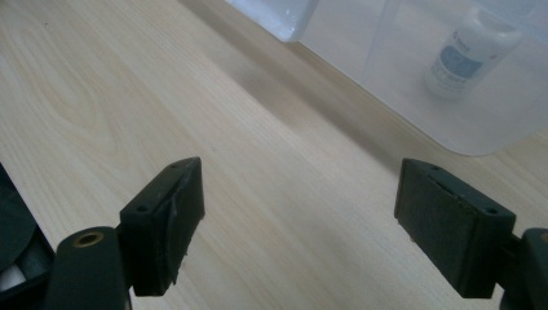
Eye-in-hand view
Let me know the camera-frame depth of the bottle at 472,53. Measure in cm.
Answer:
14.7 cm
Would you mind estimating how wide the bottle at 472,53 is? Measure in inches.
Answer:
1.1 in
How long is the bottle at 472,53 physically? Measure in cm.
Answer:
5.6 cm
